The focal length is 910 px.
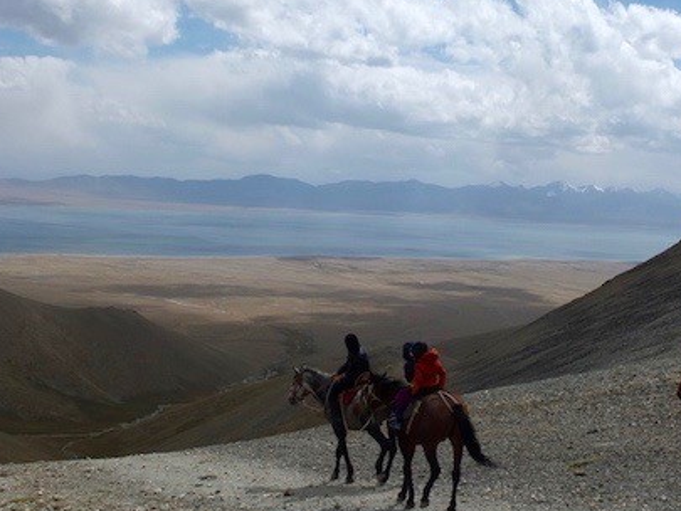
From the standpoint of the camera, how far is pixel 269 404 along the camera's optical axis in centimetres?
4318

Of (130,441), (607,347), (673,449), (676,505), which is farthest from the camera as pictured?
(130,441)

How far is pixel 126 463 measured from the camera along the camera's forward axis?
20122 mm

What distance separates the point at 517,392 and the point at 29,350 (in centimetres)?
5631

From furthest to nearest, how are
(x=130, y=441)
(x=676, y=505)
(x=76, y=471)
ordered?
(x=130, y=441)
(x=76, y=471)
(x=676, y=505)

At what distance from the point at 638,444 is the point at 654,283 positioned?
99.3 ft

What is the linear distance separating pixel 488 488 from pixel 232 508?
4.12 m

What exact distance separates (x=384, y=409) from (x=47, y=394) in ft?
184

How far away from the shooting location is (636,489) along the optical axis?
13207 mm

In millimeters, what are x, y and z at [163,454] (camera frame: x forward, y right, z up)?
(22147, -4291, -4862)

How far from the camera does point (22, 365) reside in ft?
229

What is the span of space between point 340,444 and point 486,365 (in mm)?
25525

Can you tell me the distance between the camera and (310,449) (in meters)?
20.8

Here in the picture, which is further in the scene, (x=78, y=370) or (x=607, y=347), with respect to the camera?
(x=78, y=370)

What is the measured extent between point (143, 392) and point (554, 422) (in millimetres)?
58343

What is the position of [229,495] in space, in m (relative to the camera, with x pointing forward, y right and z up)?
(15.14, -1.86, -4.02)

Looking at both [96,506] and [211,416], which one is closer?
[96,506]

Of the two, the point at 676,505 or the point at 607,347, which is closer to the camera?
the point at 676,505

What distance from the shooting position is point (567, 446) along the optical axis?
17.0m

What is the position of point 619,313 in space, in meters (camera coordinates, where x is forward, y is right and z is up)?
(40.88, 12.80, -2.65)

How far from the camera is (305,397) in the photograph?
60.1 feet

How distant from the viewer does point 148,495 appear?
15495 millimetres

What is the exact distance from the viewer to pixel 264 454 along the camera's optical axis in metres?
20.8
